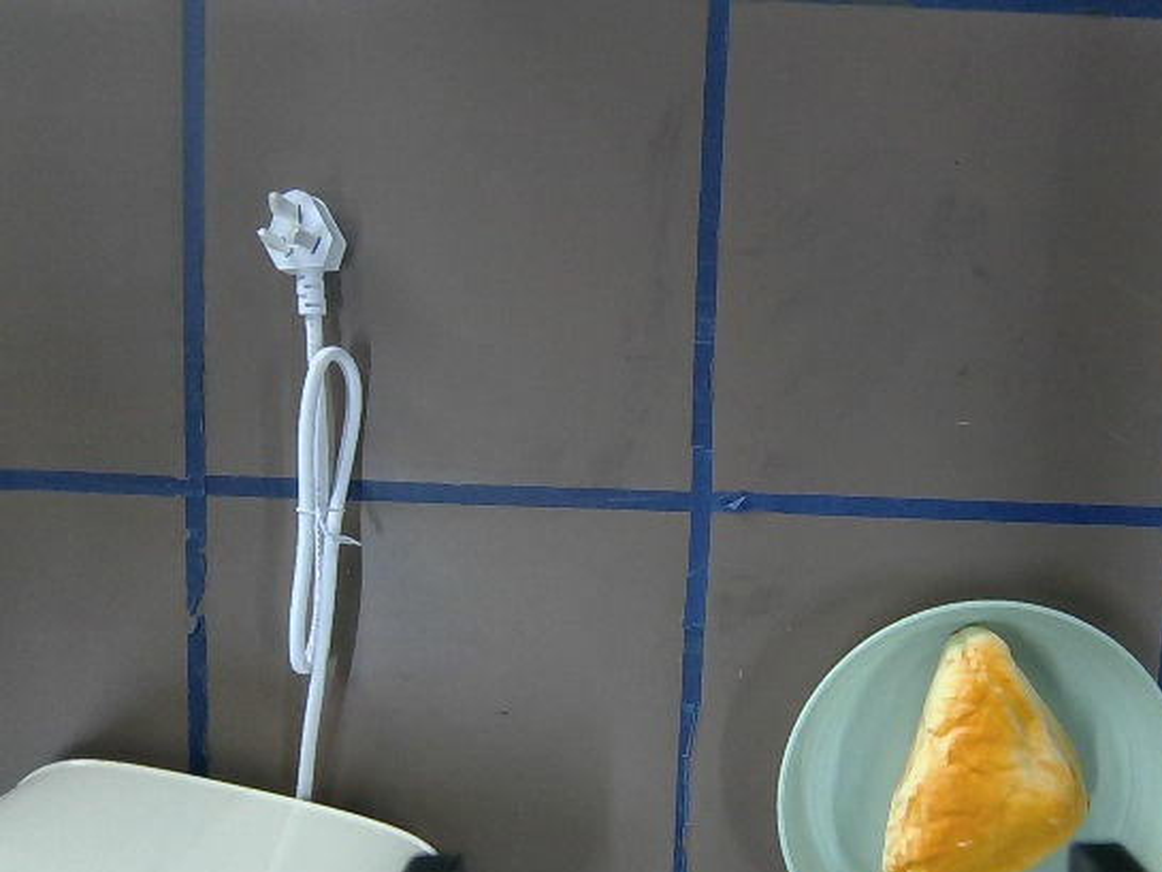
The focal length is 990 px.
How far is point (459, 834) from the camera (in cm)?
49.8
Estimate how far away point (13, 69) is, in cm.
45.6
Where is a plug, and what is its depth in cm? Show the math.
Position in the image: (305, 246)
Endpoints: (276, 264), (338, 232)
Size in the image = sqrt((338 - 276)^2 + (264 - 232)^2) = 70 px
Physical size ≈ 3.2 cm
Depth = focal length * physical size / size in the image = 990 * 3.2 / 70 = 45.3 cm
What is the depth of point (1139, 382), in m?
0.476
